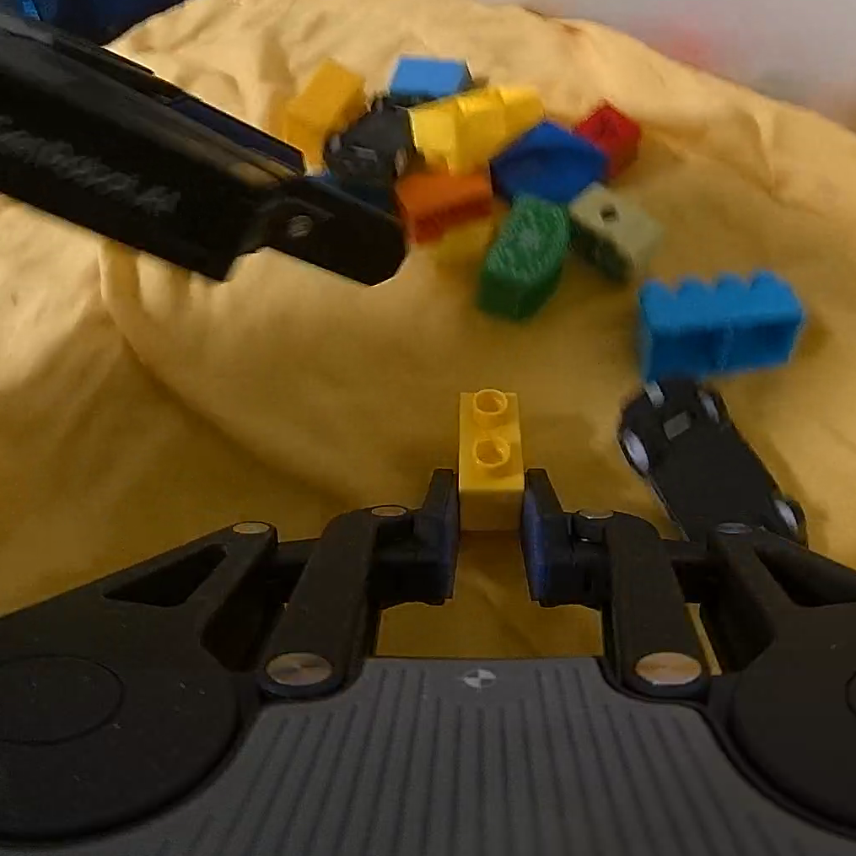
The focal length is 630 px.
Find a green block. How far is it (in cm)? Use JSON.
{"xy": [521, 271], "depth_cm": 17.9}
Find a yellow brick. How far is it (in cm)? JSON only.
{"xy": [488, 417], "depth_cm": 12.9}
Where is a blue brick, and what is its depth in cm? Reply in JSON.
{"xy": [549, 165], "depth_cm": 21.0}
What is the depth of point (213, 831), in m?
0.03
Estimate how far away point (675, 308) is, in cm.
16.7
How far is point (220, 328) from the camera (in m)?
0.19
